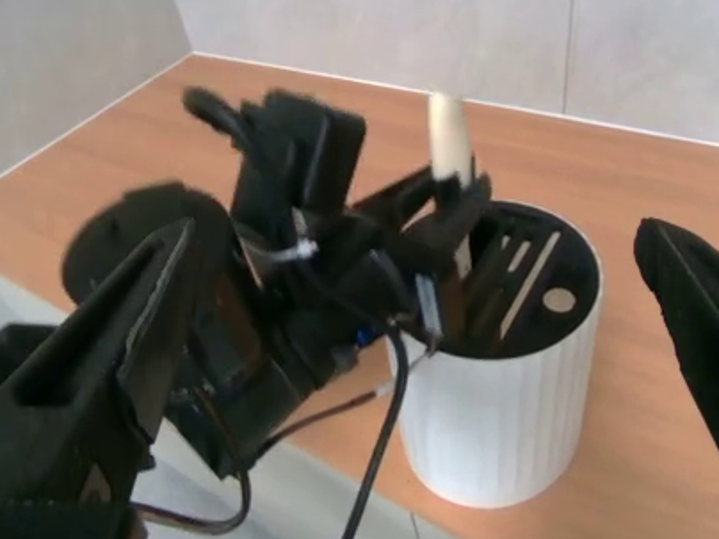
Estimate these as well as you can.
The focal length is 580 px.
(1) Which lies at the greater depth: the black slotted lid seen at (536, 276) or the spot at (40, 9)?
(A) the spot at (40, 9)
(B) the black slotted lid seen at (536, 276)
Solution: A
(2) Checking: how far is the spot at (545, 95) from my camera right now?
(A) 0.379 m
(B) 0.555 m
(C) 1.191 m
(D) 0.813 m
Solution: D
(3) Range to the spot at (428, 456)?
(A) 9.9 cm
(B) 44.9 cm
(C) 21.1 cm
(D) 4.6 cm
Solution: B
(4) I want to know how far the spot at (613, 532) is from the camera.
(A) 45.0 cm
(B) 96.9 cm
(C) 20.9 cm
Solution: A
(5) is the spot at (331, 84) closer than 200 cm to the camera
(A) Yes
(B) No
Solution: A
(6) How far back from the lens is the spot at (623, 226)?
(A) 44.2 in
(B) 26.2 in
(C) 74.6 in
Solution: B
